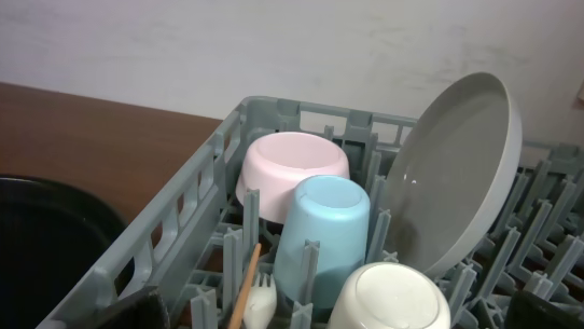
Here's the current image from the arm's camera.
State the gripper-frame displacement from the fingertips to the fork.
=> 0.051 meters to the left, 0.116 meters down and 0.112 meters forward, gripper frame.
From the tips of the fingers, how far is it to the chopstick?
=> The fingertips are 0.161 meters from the chopstick.
